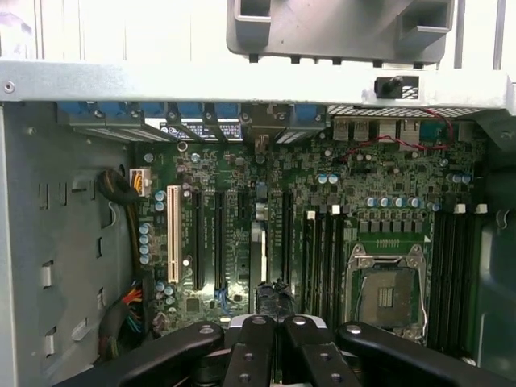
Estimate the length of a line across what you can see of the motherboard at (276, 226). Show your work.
Actual span ≈ 27.4 cm
Endpoints: (140, 223), (434, 231)
Span in pixels = sqrt((434 - 140)^2 + (231 - 223)^2) = 294 px
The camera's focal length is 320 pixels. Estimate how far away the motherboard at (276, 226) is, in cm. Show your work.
Depth = focal length * actual span / span in pixels = 320 * 27.4 / 294 = 29.8 cm
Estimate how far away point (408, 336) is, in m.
0.30
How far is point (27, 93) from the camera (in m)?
0.13
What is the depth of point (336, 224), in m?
0.29
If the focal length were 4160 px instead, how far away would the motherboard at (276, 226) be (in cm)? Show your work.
Depth = focal length * actual span / span in pixels = 4160 * 27.4 / 294 = 387.7 cm
